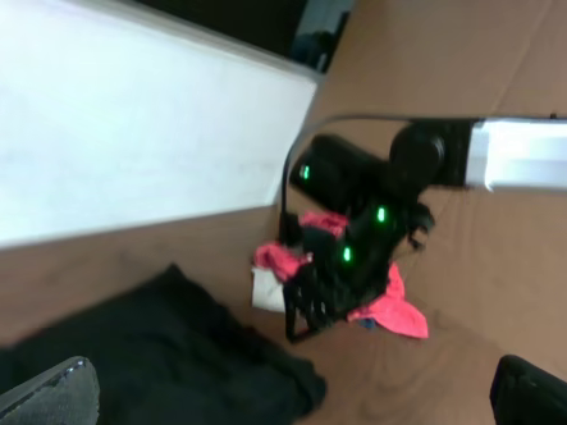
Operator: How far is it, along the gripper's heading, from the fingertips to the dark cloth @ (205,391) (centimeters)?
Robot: Estimated 28.6 centimeters.
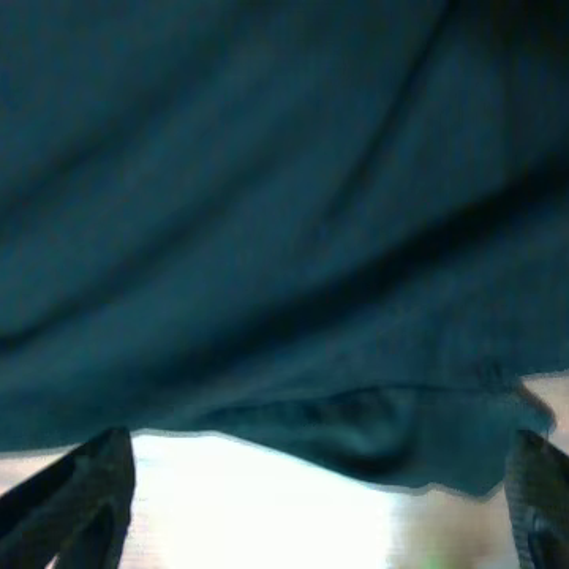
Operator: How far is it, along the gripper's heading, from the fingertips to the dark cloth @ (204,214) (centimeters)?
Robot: Estimated 12.6 centimeters.
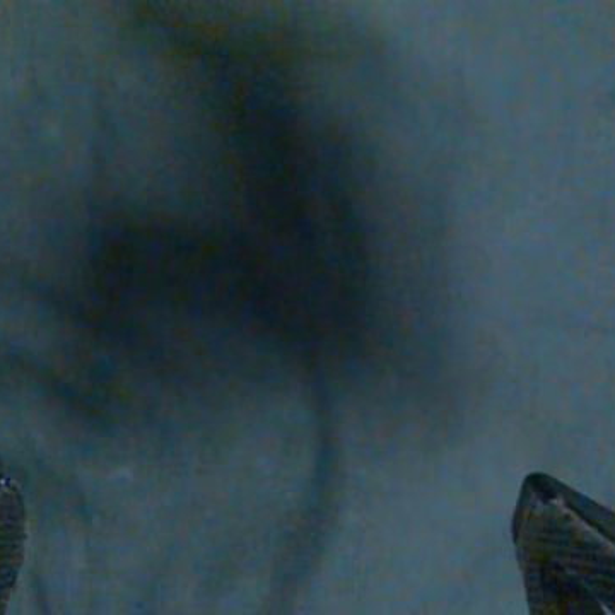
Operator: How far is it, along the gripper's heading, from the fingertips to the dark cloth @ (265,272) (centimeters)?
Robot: Estimated 12.7 centimeters.
